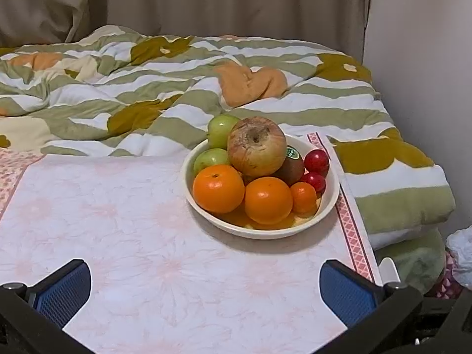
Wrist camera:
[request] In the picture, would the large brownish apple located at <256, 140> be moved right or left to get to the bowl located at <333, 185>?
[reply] right
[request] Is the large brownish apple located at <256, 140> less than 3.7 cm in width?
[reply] No.
